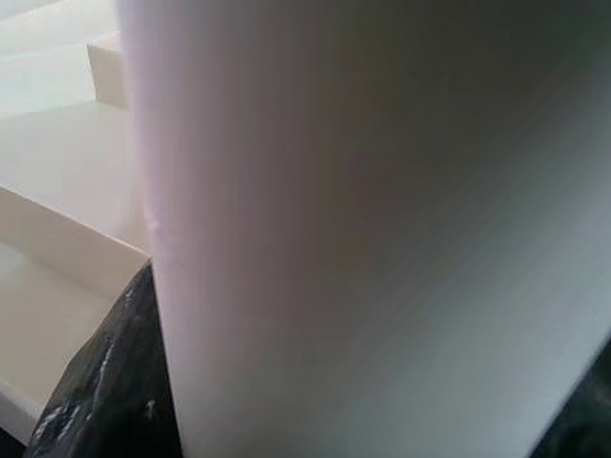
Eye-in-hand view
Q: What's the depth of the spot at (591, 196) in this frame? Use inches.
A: 2.1
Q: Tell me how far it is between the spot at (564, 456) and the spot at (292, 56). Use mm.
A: 53
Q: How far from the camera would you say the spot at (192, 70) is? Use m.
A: 0.051
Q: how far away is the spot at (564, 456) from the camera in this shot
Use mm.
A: 62
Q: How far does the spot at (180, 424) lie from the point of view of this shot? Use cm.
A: 6.2
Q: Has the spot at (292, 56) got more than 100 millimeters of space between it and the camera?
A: no
